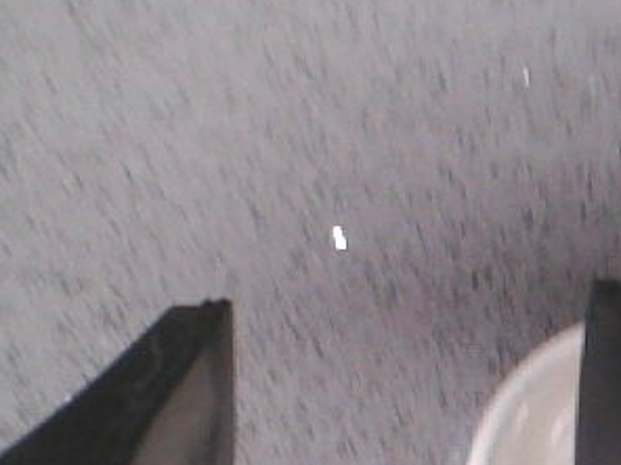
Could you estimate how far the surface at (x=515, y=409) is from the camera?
25.6 centimeters
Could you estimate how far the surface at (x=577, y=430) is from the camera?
12.2 centimeters
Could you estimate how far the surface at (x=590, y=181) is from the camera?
33.3 centimeters
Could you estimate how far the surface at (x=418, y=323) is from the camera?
34.3 centimeters
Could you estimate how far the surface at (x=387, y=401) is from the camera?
34.1 centimeters
